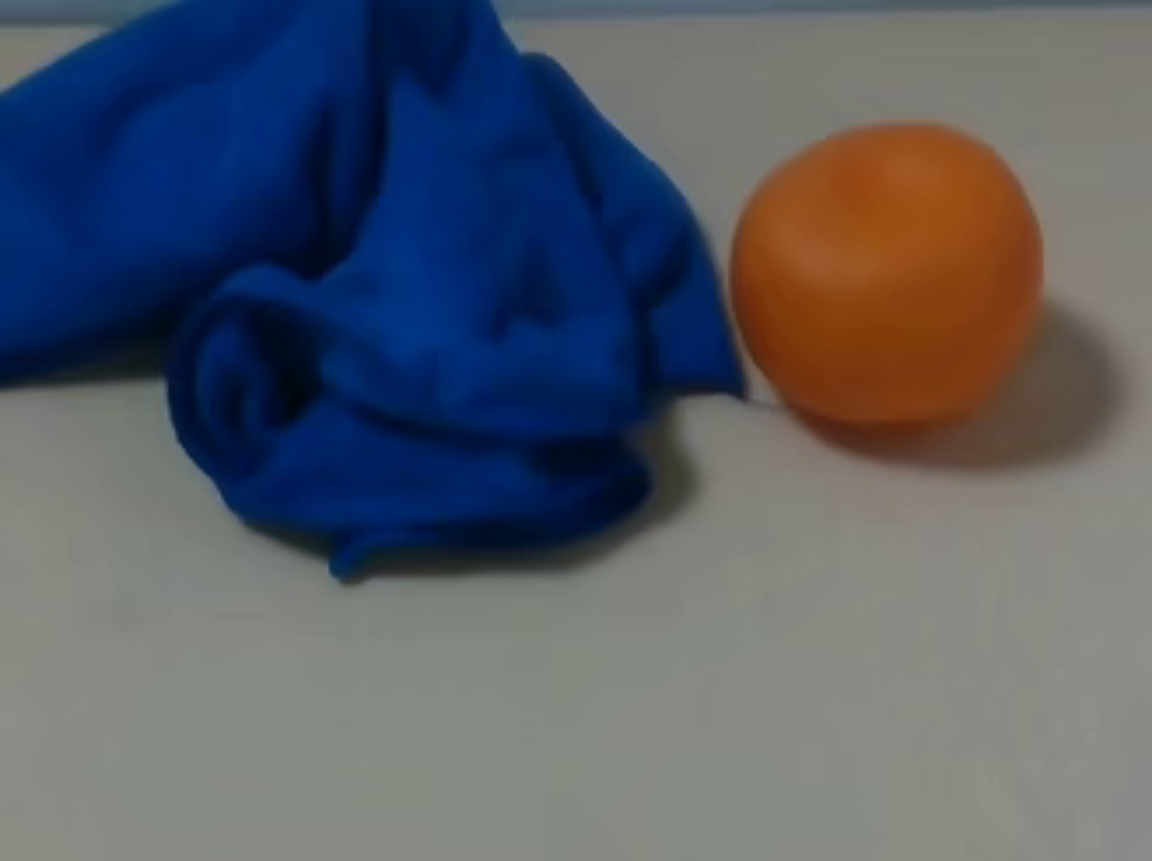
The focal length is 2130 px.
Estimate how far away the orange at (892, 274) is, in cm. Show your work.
Actual span: about 7.2 cm
Endpoints: (733, 274), (1041, 274)
Span in pixels = 1041 - 733 = 308 px
Distance = focal length * actual span / span in pixels = 2130 * 7.2 / 308 = 49.8 cm
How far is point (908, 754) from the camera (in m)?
0.477
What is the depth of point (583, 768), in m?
0.475
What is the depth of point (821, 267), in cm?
50.2
